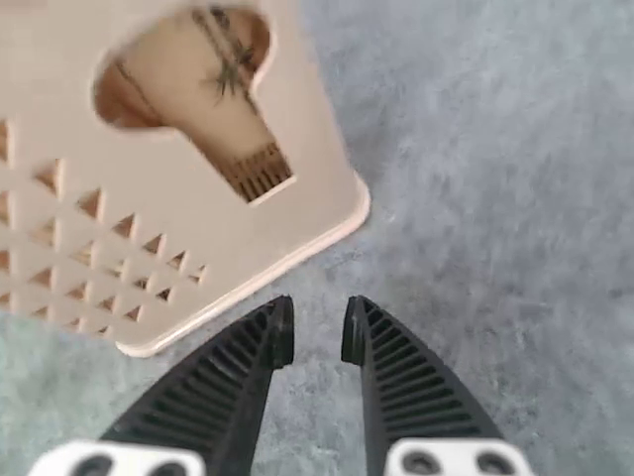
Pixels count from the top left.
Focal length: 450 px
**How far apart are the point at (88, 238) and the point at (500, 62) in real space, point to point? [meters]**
Straight line: 0.211 meters.

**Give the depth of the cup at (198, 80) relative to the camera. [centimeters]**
12.4 centimeters, roughly.

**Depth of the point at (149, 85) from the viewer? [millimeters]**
Approximately 118 millimeters.

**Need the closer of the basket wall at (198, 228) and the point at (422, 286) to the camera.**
The basket wall at (198, 228) is nearer the lens.

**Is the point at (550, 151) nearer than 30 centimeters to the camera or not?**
Yes

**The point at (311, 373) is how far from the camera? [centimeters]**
The camera is 18.8 centimeters from the point at (311, 373).

